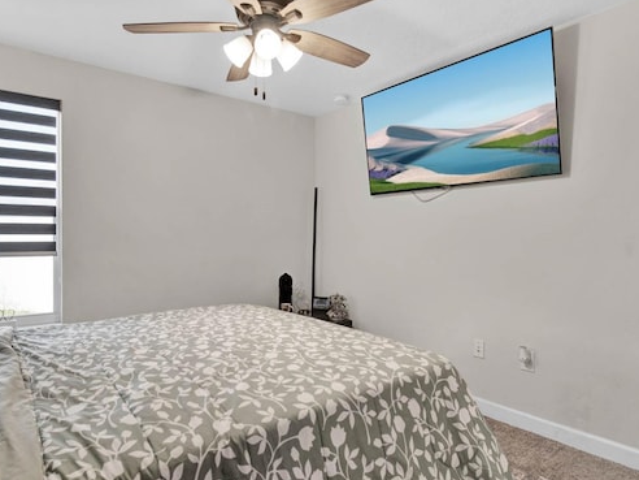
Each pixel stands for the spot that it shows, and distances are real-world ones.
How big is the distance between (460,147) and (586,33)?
81cm

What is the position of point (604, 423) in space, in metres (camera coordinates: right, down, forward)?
(1.48, 0.96, 2.18)

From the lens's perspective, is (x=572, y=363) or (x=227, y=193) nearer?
(x=572, y=363)

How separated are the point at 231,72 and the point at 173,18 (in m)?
0.41

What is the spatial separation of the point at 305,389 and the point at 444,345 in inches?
76.0

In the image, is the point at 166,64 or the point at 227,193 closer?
the point at 166,64

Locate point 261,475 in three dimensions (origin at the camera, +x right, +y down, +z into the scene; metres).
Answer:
(-0.14, 0.57, 0.92)

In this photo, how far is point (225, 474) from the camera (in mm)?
872

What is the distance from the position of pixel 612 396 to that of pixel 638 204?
0.98 m

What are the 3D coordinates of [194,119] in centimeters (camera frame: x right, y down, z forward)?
(-100, -95, 303)

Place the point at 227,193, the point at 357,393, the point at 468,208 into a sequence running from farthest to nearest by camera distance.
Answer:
1. the point at 227,193
2. the point at 468,208
3. the point at 357,393

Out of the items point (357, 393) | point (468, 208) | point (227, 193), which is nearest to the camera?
point (357, 393)

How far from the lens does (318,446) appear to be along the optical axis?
104 cm

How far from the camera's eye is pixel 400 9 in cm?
211

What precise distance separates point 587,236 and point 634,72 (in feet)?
2.71

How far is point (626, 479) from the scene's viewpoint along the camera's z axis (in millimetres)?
1972

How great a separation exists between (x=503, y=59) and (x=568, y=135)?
56 centimetres

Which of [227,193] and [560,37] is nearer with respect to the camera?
[560,37]

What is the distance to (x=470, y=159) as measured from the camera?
2.63 metres

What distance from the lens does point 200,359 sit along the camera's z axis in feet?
4.62

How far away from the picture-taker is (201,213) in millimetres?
3075

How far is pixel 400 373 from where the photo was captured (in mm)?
1359

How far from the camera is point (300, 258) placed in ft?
12.3
